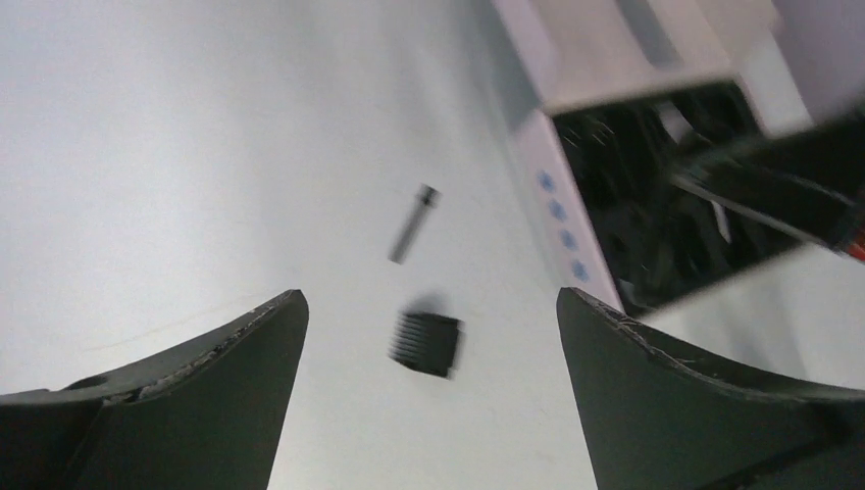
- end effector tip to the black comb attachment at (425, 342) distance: 9.0 in
